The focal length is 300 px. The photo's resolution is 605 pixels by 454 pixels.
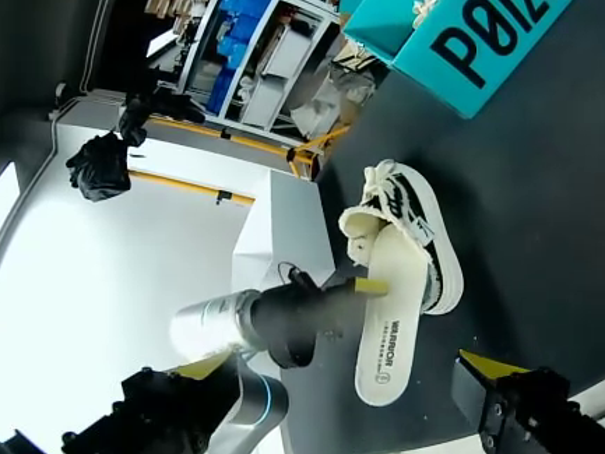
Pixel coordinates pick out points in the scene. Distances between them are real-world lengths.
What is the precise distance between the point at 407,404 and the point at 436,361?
8.7 centimetres

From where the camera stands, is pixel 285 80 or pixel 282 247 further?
pixel 285 80

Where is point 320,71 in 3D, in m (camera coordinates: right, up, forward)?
(0.115, 1.384, 2.362)

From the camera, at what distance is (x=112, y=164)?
1306 millimetres

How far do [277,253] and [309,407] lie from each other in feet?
1.207

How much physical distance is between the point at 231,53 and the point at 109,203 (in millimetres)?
1412

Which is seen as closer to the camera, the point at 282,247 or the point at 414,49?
the point at 414,49

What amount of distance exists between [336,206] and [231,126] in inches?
81.56

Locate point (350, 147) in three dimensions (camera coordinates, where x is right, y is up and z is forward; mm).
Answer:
(109, 193, 683)

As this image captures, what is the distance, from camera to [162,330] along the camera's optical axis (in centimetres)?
150.2

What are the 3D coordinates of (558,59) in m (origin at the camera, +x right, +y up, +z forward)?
(0.309, 0.232, 0.221)

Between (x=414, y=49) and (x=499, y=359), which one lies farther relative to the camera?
(x=414, y=49)

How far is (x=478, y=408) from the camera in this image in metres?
0.060

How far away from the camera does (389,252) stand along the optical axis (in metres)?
0.364

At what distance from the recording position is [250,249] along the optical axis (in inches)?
38.04

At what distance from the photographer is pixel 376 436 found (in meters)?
0.378

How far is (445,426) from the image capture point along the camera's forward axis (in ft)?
0.903

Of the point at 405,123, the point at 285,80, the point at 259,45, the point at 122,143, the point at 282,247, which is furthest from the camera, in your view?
the point at 285,80

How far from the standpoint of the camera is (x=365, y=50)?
1575 millimetres

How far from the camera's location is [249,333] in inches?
15.36

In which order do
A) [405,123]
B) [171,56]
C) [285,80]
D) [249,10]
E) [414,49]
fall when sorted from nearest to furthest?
[414,49]
[405,123]
[249,10]
[285,80]
[171,56]

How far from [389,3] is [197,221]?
186.2 centimetres

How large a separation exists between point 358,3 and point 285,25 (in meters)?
0.657
